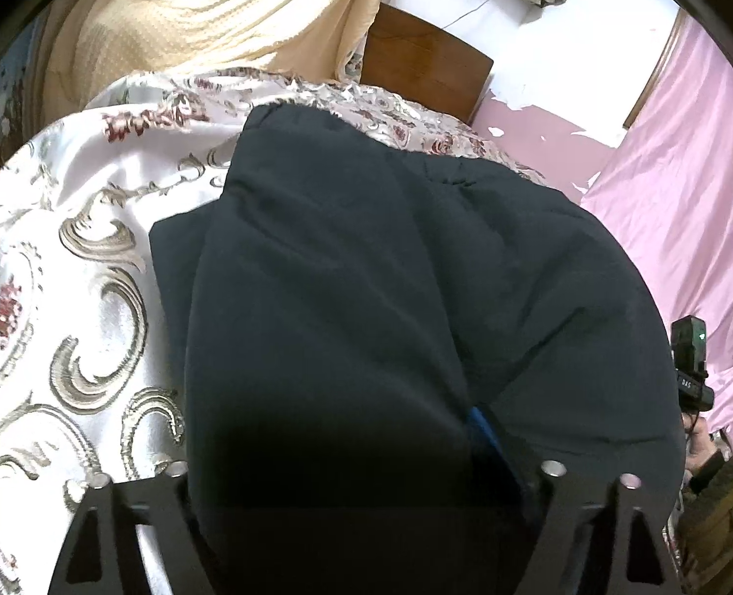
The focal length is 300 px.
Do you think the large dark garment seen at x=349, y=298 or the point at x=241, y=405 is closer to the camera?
The point at x=241, y=405.
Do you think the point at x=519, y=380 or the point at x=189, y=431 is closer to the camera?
The point at x=189, y=431.
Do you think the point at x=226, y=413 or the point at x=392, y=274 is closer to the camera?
The point at x=226, y=413.
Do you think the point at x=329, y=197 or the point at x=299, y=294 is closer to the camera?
The point at x=299, y=294.
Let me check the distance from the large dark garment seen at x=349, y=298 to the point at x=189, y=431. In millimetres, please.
69 millimetres.
